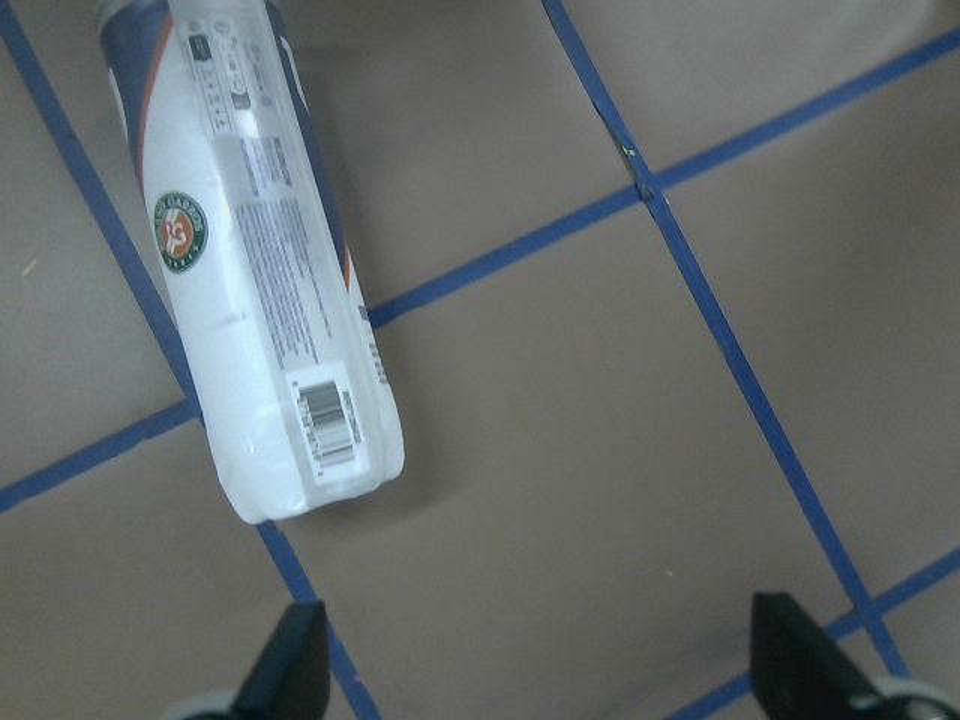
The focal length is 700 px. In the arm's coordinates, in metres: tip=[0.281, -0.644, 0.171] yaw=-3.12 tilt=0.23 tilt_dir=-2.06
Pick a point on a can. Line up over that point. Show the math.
Can: at (294, 396)
Spot straight below the gripper: (471, 518)
Gap right in the picture ~ -0.071 m
Gap up in the picture ~ 0.057 m
Picture right, in the arm's axes = (cos(yaw), sin(yaw)) = (cos(-3.12), sin(-3.12)) = (-1.000, -0.022)
Picture up, in the arm's axes = (-sin(yaw), cos(yaw)) = (0.022, -1.000)
Move = gap right * picture right + gap up * picture up = -0.071 * (-1.000, -0.022) + 0.057 * (0.022, -1.000) = (0.072, -0.055) m
Target = tip + move = (0.281, -0.644) + (0.072, -0.055) = (0.353, -0.699) m
Length of the move = sqrt(0.072**2 + (-0.055)**2) = 0.091 m
Lined up to begin with (within 0.02 m)? 0.091 >= 0.02, so no
